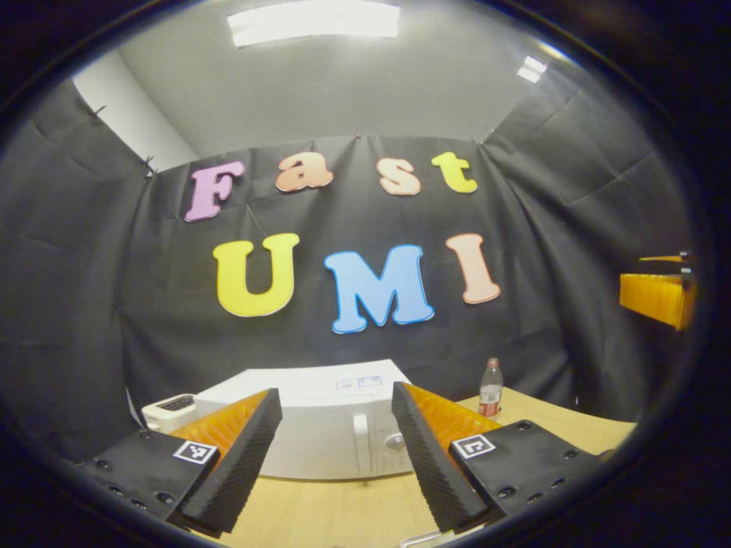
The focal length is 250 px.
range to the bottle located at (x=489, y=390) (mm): 524
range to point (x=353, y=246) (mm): 904
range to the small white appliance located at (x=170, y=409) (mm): 376
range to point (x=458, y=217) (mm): 991
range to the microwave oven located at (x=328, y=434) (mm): 337
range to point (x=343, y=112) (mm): 2051
